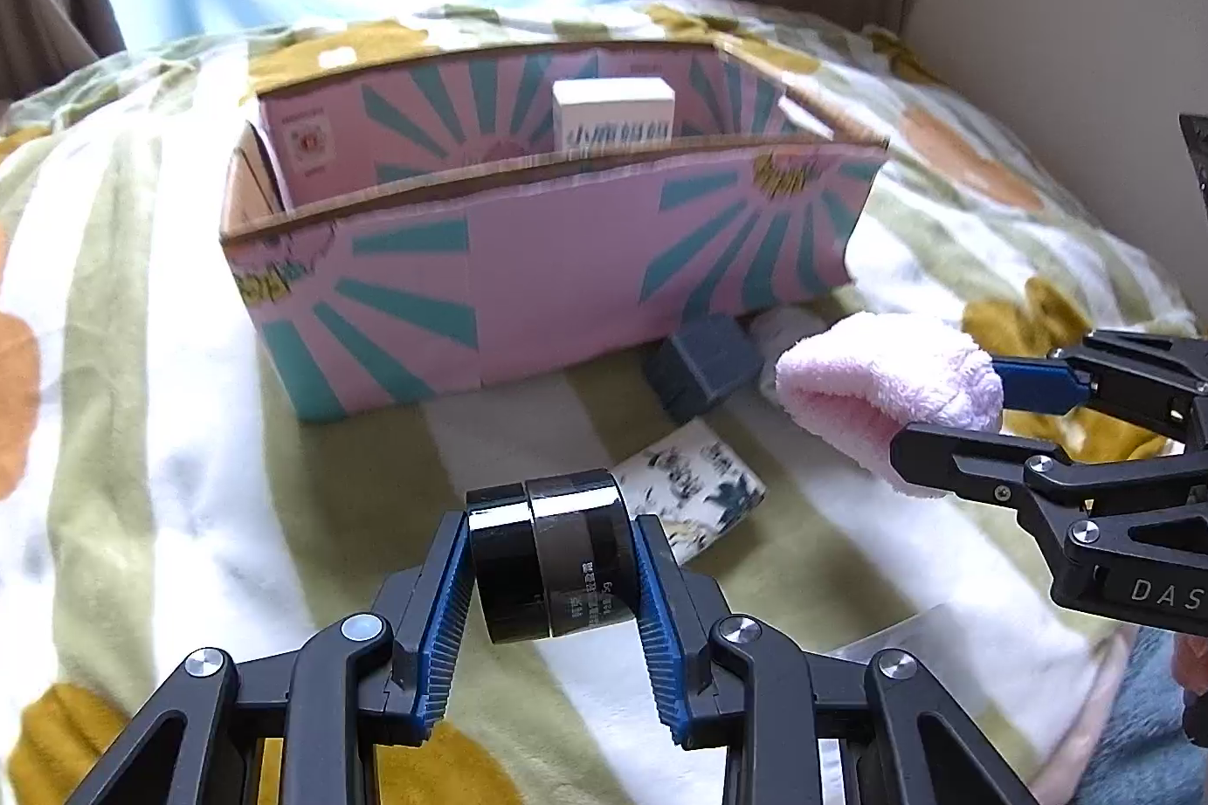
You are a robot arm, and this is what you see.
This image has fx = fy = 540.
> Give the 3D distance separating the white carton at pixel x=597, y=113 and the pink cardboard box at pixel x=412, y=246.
6.0 inches
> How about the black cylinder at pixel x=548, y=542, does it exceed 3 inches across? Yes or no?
no
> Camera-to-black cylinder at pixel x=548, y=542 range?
4.0 inches
